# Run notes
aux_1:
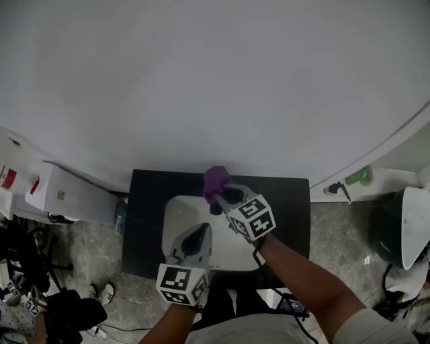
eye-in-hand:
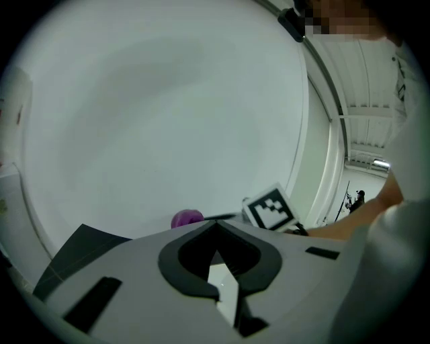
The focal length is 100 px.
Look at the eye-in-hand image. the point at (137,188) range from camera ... 0.252 m
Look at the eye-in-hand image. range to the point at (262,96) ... 0.341 m
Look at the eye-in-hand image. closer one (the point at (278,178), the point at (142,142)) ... the point at (142,142)
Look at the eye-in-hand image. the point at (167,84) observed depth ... 0.226 m
